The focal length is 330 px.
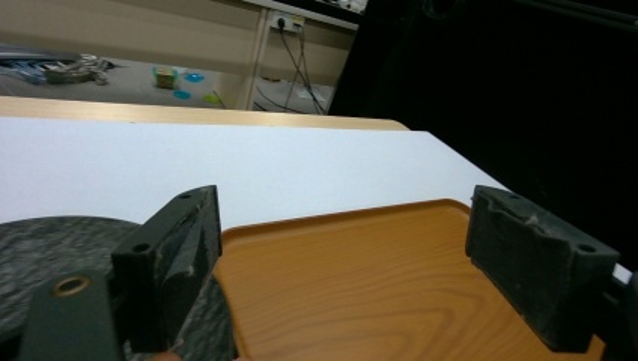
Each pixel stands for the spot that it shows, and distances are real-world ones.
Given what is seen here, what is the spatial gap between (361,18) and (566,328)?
1.20m

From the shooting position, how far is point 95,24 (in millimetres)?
1085

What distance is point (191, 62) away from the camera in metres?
1.33

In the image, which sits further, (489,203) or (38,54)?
(38,54)

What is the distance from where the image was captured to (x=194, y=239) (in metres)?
0.07

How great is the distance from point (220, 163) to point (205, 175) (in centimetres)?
3.4

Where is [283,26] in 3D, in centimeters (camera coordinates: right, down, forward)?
(-15.0, -64.9, 136.7)

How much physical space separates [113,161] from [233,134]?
0.543 ft

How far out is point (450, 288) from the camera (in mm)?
338

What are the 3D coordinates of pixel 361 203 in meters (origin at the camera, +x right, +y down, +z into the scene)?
(0.055, 0.030, 0.424)

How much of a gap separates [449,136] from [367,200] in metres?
0.84

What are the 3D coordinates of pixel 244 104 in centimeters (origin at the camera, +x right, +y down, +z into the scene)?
(-37.5, -38.3, 163.6)

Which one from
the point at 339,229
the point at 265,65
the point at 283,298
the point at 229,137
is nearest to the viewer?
the point at 283,298

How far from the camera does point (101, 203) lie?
29.1 cm

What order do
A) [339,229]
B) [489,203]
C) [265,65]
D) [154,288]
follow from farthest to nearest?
[265,65] → [339,229] → [489,203] → [154,288]

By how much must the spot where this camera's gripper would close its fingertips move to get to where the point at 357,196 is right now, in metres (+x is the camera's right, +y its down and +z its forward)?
(0.041, 0.013, 0.323)

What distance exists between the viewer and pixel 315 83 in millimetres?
1600

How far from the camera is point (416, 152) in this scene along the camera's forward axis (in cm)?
63.4

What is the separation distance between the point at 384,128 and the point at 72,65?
191.0 centimetres

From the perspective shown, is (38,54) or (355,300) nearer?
(355,300)

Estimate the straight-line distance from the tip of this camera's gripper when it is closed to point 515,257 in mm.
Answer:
54

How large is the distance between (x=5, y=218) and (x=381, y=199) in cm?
38.3

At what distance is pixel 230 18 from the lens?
1.28 m

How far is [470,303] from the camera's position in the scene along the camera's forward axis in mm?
328

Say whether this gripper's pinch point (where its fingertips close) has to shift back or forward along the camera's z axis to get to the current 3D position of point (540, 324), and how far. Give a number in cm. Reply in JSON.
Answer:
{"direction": "back", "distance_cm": 4.4}

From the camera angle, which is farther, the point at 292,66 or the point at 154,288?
the point at 292,66

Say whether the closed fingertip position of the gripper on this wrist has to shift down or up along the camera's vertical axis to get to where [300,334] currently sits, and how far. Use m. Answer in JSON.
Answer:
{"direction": "down", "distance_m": 0.109}
